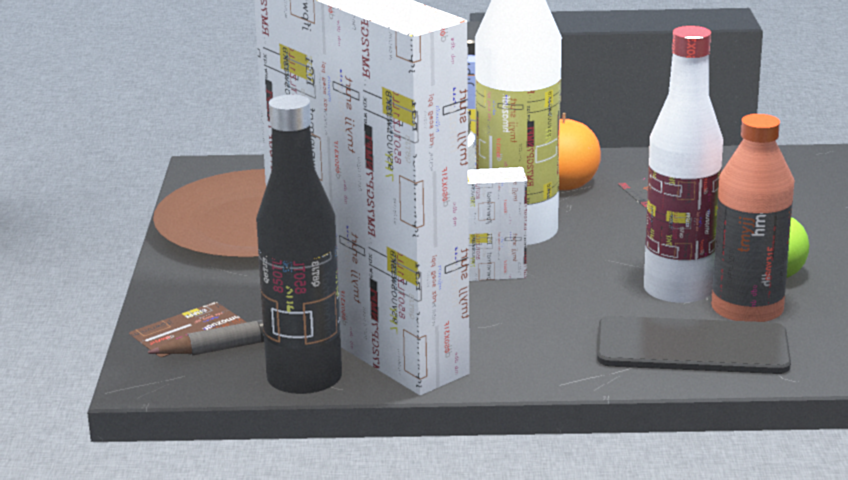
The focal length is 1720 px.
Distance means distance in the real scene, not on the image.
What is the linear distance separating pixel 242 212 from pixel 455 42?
0.461 metres

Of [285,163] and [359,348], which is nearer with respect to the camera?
[285,163]

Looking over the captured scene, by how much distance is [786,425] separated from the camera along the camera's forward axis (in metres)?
1.328

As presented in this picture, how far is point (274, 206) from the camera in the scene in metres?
1.279

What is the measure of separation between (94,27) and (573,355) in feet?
11.398

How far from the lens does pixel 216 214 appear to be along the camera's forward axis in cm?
163.0

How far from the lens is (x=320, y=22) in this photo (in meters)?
1.287

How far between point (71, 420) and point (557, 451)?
0.797 m

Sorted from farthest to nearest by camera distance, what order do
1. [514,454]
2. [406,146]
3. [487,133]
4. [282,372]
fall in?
[514,454] > [487,133] > [282,372] > [406,146]

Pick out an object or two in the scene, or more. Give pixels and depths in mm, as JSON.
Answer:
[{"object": "bottle", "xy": [684, 178], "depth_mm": 1412}]

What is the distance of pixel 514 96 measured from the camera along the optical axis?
1.505 meters

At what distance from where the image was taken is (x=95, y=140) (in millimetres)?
3913

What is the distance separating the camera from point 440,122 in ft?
4.095

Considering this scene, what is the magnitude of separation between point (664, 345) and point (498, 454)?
1353 mm

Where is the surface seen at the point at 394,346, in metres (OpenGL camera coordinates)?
(-0.023, -0.083, -1.338)

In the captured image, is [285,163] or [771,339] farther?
[771,339]

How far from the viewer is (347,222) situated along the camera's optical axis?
4.391 ft

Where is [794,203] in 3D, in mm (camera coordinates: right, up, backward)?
(353, 35, -1639)
